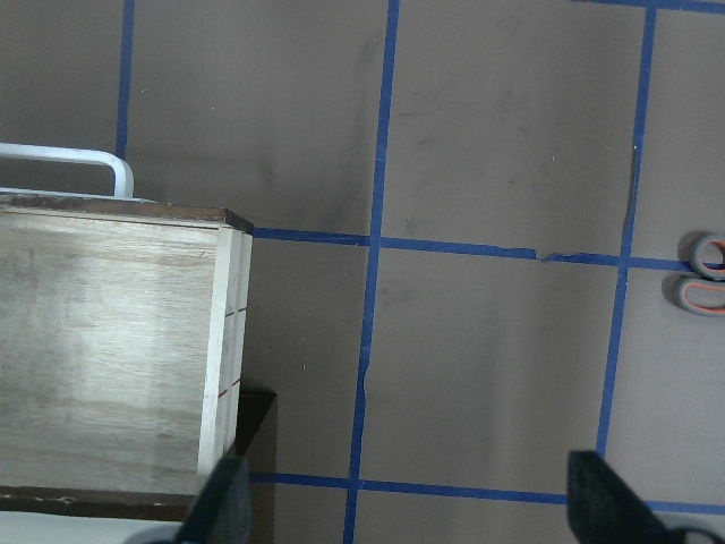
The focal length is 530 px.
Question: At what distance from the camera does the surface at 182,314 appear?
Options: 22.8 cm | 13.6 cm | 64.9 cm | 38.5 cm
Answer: 38.5 cm

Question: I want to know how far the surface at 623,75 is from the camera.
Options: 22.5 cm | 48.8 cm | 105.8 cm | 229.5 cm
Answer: 48.8 cm

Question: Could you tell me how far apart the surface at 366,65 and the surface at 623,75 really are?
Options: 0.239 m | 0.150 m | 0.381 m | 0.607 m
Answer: 0.239 m

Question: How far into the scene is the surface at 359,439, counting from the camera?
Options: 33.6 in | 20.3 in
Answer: 20.3 in

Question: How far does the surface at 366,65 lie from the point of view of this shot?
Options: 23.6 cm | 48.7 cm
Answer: 48.7 cm

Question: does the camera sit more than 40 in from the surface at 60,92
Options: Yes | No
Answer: No

